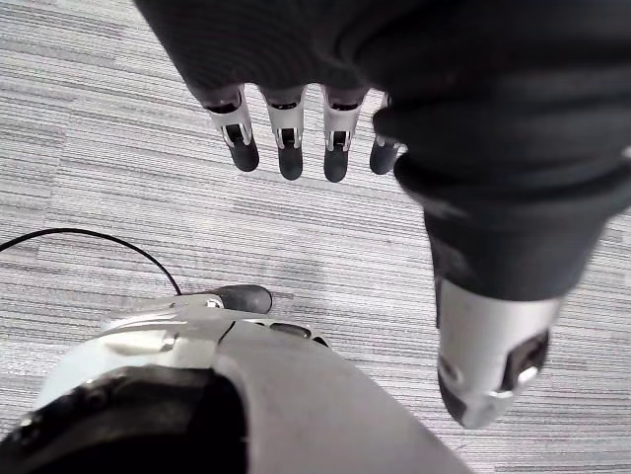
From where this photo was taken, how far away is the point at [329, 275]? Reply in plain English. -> Relative to the camera, the point at [329, 275] sits at a depth of 60.0 cm.
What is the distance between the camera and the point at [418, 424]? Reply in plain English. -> The range from the camera to the point at [418, 424] is 13.3 cm.
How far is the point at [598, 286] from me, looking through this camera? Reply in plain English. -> In this image, the depth of the point at [598, 286] is roughly 71.7 cm.
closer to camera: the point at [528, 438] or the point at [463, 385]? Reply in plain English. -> Between the point at [463, 385] and the point at [528, 438], the nearer to the camera turns out to be the point at [463, 385].
